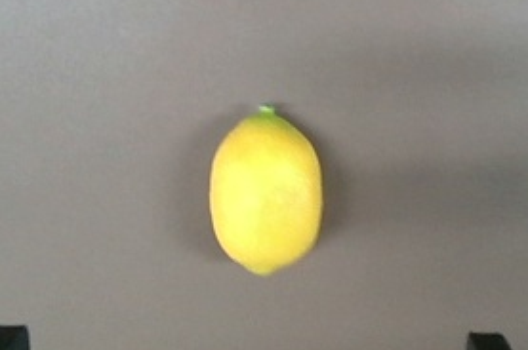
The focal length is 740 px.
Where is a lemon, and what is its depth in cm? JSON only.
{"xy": [265, 181], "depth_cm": 39.2}
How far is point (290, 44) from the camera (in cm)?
44.2
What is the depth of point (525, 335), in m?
0.468
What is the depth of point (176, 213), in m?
0.447
